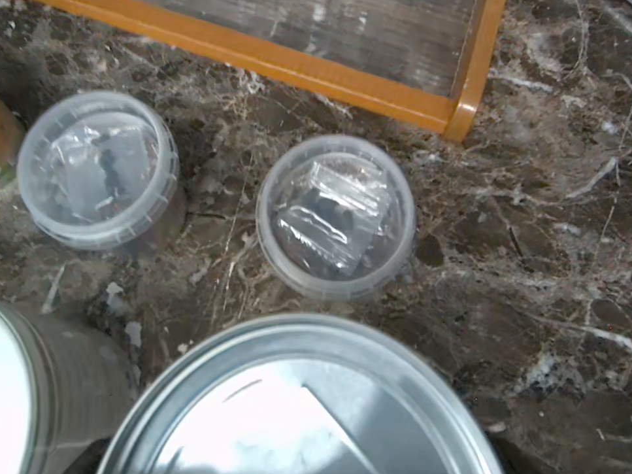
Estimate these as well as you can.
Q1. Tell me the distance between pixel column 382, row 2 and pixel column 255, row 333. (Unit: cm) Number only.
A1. 27.6

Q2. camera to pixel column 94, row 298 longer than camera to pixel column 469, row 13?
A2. no

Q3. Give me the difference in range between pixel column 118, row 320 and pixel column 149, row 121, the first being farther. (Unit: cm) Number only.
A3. 3.8

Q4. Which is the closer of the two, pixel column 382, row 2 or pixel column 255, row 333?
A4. pixel column 255, row 333

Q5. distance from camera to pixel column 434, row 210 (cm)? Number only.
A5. 25.9

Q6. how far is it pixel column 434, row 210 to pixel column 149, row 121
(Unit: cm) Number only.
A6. 16.2

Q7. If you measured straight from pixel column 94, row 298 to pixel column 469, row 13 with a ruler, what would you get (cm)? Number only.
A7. 28.8

